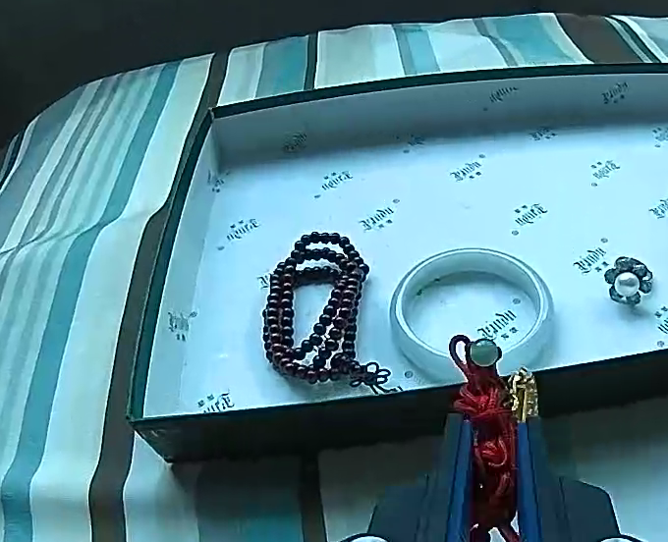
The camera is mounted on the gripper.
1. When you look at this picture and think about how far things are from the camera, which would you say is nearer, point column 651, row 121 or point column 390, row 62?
Between point column 651, row 121 and point column 390, row 62, the one that comes first in depth is point column 651, row 121.
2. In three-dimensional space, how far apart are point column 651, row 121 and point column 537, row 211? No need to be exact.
The distance separating point column 651, row 121 and point column 537, row 211 is roughly 124 millimetres.
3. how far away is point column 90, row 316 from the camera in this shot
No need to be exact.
The camera depth at point column 90, row 316 is 309 millimetres.
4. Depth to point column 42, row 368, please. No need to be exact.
The z-distance from the camera to point column 42, row 368 is 290 millimetres.
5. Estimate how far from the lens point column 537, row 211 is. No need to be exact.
The camera is separated from point column 537, row 211 by 301 millimetres.
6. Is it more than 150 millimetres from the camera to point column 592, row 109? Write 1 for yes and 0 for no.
1
